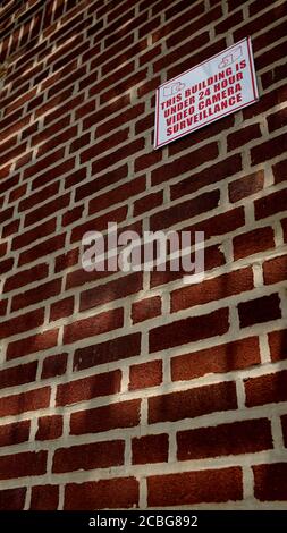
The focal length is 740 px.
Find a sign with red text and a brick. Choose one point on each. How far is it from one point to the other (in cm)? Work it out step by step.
Sign with red text: at (205, 93), depth ≈ 181.4 cm
Brick: at (195, 488), depth ≈ 146.2 cm
Gap across the image ≈ 85.9 cm
Depth gap = 181.4 − 146.2 = 35.2 cm
Total distance = √(gap across the image² + depth gap²) = √(85.9² + 35.2²) = 92.8 cm
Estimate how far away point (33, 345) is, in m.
1.869
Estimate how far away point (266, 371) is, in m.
1.460
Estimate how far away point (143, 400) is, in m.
1.588
